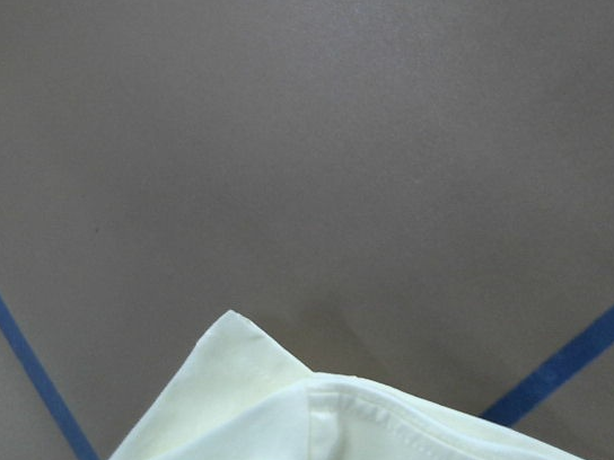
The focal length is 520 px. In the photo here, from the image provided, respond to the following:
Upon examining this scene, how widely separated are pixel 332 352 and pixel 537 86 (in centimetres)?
13.7

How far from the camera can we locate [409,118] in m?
0.22

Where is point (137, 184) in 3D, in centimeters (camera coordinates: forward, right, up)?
(26.4, -8.6, 2.3)

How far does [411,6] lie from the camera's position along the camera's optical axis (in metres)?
0.23

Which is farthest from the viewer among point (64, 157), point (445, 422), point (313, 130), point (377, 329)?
point (64, 157)

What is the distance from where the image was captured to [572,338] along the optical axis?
193 mm

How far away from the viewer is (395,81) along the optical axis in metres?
0.23

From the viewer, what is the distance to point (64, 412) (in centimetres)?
26.1

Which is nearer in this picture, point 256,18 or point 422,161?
point 422,161

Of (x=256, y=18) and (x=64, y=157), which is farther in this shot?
(x=64, y=157)

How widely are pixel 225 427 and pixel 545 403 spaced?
12.6 cm

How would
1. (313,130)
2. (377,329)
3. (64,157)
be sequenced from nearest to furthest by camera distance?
(377,329)
(313,130)
(64,157)

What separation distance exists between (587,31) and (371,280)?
0.13 meters

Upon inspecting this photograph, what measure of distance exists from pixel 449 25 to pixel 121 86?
6.62 inches

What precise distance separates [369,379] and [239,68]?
0.16m

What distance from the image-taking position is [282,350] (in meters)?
0.22

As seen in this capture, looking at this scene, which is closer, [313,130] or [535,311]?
[535,311]

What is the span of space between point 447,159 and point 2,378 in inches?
9.93

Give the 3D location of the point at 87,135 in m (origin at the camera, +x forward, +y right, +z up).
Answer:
(0.279, -0.117, 0.050)

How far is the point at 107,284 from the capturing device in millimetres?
263

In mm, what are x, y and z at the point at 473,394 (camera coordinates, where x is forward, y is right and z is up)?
(201, 64, -63)

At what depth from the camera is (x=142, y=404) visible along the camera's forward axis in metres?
0.25

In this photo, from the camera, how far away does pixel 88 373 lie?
0.26m
